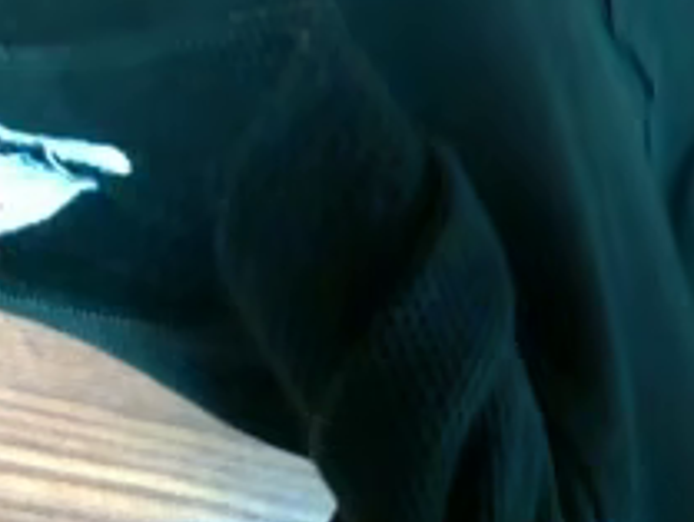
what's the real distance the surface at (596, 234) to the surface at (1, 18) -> ~16.2cm
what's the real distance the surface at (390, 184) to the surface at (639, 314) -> ~21.0cm
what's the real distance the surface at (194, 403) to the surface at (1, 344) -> ~5.4cm
